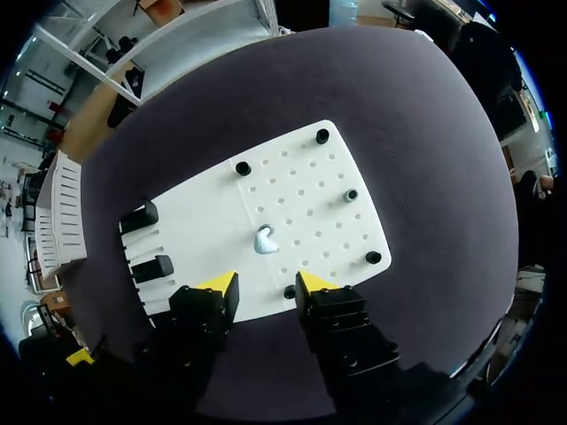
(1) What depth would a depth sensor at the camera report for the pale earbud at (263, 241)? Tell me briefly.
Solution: About 13.7 cm.
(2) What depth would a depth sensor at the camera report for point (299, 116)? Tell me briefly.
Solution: About 18.2 cm.
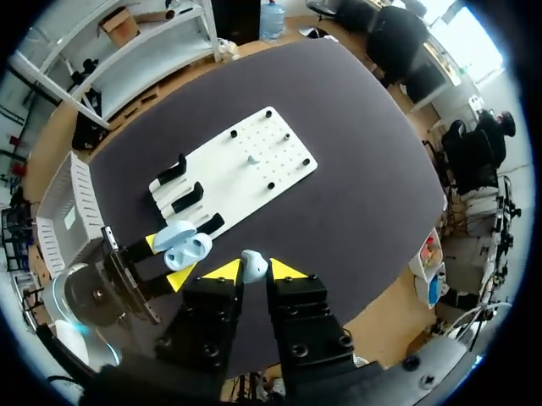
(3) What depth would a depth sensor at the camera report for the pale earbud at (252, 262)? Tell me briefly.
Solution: About 10.5 cm.
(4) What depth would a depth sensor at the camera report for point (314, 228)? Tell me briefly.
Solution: About 31.6 cm.
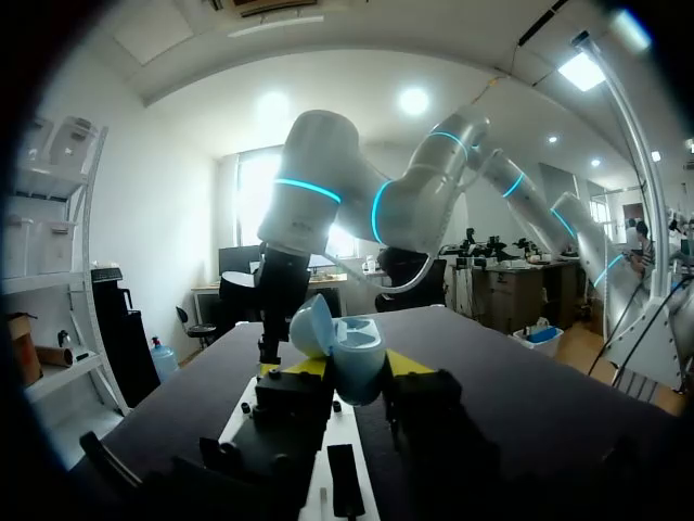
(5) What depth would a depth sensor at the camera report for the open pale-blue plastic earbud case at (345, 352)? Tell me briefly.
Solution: About 9.7 cm.
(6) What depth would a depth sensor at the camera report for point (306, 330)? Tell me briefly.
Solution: About 9.7 cm.
